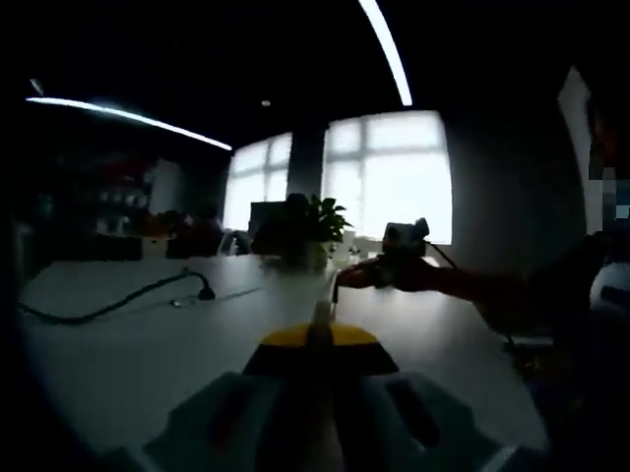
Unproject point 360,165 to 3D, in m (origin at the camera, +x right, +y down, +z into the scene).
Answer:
(0.535, -0.902, 2.637)

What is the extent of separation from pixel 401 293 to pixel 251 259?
850mm

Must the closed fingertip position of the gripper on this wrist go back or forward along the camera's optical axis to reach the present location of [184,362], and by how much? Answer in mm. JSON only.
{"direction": "forward", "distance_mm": 47}

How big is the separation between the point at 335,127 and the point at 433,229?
6.664 ft

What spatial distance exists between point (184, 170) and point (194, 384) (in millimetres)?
5209

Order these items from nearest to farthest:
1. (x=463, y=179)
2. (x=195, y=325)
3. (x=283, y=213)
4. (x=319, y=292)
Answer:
(x=195, y=325) < (x=319, y=292) < (x=283, y=213) < (x=463, y=179)

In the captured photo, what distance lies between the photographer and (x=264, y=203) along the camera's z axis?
2.981 meters

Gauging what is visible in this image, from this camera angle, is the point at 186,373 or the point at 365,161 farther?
the point at 365,161

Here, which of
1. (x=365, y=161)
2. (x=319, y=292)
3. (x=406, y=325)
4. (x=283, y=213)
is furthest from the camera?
(x=365, y=161)

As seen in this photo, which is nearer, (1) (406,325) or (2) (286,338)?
(2) (286,338)

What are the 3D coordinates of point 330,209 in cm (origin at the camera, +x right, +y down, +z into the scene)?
(4.7, -11.4, 103.0)

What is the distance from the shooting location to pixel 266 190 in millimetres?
3336

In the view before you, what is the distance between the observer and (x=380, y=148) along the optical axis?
2.516 meters

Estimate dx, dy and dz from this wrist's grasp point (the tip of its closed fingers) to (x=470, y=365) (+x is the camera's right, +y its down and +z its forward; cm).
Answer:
(20.0, 12.5, 5.1)

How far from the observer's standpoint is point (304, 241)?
999 mm

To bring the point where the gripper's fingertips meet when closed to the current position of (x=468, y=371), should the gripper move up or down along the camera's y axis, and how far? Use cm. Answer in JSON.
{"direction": "down", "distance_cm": 12.4}

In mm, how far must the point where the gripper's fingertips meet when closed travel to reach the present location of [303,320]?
269

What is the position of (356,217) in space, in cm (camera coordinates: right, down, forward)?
(46.4, -19.4, 264.0)

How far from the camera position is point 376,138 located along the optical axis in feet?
8.326

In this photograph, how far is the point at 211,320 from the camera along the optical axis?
307mm

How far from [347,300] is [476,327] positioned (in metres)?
0.323

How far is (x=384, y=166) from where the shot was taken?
2488mm

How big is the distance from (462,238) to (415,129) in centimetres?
153.0

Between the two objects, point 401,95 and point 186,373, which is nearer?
point 186,373

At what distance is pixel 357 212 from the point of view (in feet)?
8.650

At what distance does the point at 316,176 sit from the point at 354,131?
2.882 feet

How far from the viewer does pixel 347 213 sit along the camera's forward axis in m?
2.702
